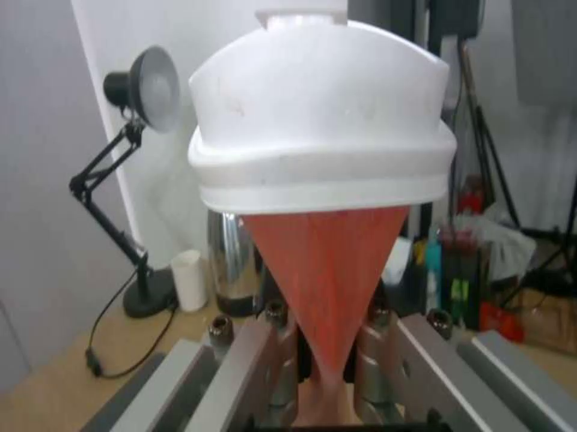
Seen from the camera, the point at (106, 129) lies at a depth of 38.6 inches.
The distance from the camera to the point at (113, 408) is 20.3 inches.
The point at (451, 303) appears at a camera distance of 36.1 inches.
The estimated depth of the point at (197, 243) from the camera is 36.1 inches.
Between the point at (522, 272) and the point at (119, 311), the lens is nearest to the point at (119, 311).
Measured from the camera, the point at (41, 109) is 34.1 inches away.
Straight-line distance, the point at (119, 311) to the point at (451, 303): 37.9 inches.
